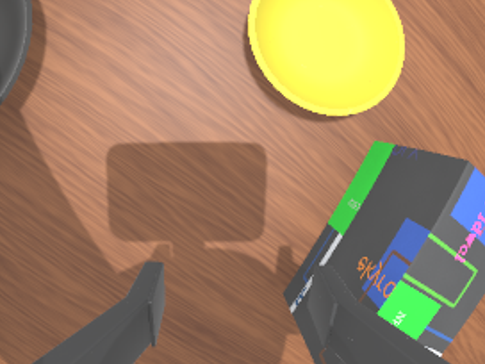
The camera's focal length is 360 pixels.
sensor-to-point at (393, 141) distance: 0.189 m
est. distance the bowl at (326, 36) to the point at (84, 183): 0.146 m
distance from the point at (116, 129) to the box at (409, 250): 0.143 m
direct distance the point at (410, 118)–the point at (241, 337): 0.163 m
deeper object, the point at (241, 337) vs the bowl at (326, 36): the point at (241, 337)
depth of the box at (409, 250): 0.120 m
camera range to the point at (238, 106): 0.176 m
deeper object, the point at (61, 59) vs the point at (410, 118): the point at (410, 118)
